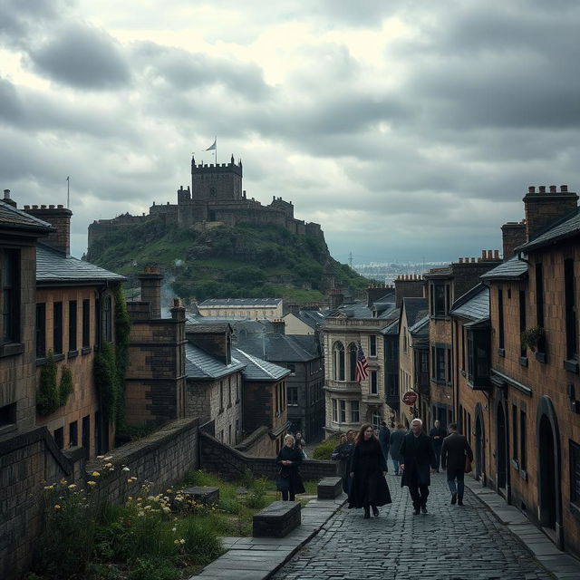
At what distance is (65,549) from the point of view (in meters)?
10.8

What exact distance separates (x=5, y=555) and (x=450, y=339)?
24540 millimetres

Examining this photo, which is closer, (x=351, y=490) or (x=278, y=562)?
(x=278, y=562)

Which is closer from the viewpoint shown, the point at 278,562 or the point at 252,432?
the point at 278,562

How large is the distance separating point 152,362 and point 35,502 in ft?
56.0

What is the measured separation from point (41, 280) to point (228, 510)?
7547 mm

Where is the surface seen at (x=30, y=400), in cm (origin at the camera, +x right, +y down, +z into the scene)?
(-451, 191, 1391)

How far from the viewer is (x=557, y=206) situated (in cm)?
2133

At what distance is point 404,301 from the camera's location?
46.2 meters

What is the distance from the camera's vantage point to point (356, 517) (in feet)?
52.3

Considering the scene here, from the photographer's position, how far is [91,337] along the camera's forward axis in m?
24.7

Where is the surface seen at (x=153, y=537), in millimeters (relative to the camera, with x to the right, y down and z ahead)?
(-1964, 3569, 11523)

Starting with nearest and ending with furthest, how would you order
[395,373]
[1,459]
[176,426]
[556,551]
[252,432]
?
1. [1,459]
2. [556,551]
3. [176,426]
4. [252,432]
5. [395,373]

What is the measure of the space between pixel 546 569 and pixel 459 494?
6585 millimetres

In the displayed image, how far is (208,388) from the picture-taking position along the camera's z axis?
3164 cm

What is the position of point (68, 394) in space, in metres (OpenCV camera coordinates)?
(-6.10, 2.88, 22.05)

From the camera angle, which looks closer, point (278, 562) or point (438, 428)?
point (278, 562)

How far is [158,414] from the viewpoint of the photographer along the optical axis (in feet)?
92.8

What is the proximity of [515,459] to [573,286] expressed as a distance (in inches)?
285

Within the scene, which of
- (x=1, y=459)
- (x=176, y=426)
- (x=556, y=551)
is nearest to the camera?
(x=1, y=459)

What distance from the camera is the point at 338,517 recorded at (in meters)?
15.9

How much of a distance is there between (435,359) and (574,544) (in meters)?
23.2

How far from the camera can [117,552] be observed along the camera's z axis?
11461 millimetres
